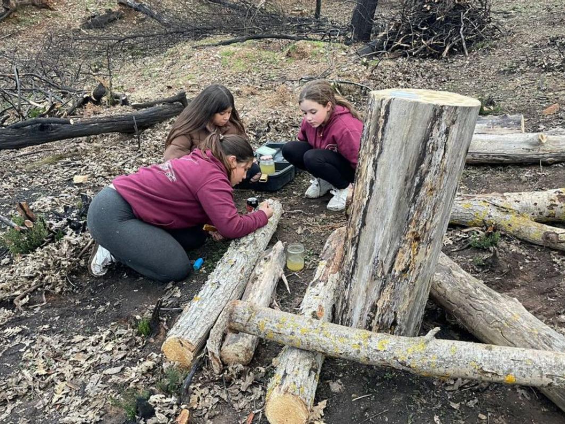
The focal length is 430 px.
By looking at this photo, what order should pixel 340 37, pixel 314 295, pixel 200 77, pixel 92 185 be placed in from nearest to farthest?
1. pixel 314 295
2. pixel 92 185
3. pixel 200 77
4. pixel 340 37

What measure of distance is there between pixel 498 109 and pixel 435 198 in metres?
4.67

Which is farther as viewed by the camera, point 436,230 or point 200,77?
point 200,77

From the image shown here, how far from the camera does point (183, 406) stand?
2342 mm

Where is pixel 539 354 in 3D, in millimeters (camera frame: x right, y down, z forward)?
(1242, 691, 2033)

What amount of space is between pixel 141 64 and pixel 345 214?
8.07 meters

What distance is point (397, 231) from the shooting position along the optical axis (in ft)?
7.15

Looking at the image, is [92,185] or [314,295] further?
[92,185]

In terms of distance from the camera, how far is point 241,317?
2.47 m

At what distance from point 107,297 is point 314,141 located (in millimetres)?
2415

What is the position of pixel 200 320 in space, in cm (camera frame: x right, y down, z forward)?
(-51, 68, 268)

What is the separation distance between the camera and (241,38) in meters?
10.6

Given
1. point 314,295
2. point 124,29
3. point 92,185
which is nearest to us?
point 314,295

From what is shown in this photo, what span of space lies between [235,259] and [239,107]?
14.2 ft

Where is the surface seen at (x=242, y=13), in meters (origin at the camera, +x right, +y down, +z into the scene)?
(-1.09, -5.50, 11.89)

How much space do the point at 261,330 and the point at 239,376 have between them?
0.34m

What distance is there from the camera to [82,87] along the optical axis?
880 centimetres

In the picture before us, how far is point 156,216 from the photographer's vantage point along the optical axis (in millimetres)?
3342

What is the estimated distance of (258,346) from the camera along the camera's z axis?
2.74 m

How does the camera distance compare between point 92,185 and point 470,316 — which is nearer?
point 470,316

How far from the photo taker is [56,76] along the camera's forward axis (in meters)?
8.83

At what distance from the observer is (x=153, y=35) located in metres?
11.6

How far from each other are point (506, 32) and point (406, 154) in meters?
9.63
